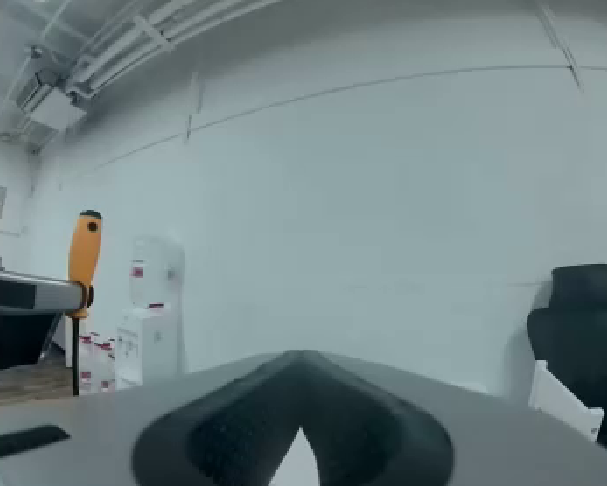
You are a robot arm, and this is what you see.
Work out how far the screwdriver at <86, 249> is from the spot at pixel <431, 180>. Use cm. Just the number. 122.1
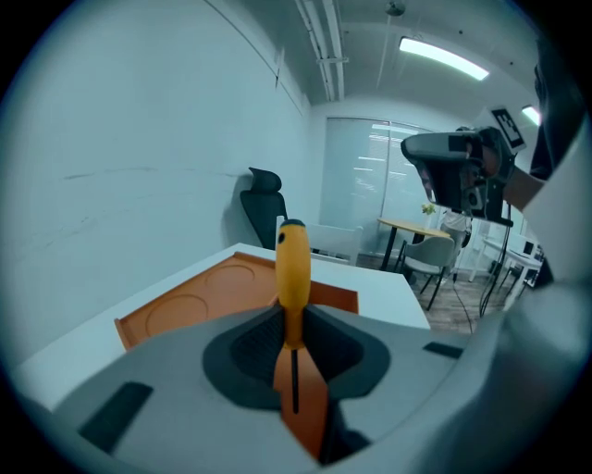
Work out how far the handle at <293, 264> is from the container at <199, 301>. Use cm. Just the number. 15.1
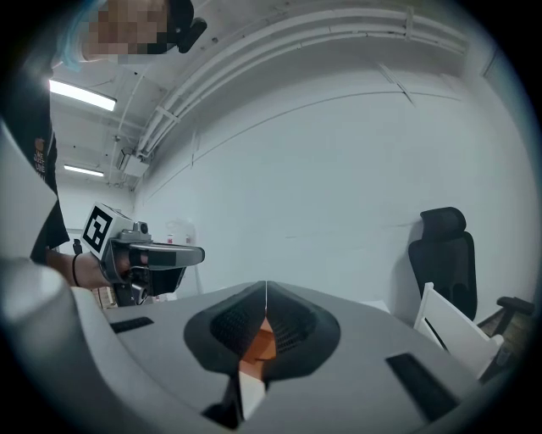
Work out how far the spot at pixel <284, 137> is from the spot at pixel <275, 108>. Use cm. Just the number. 40.8
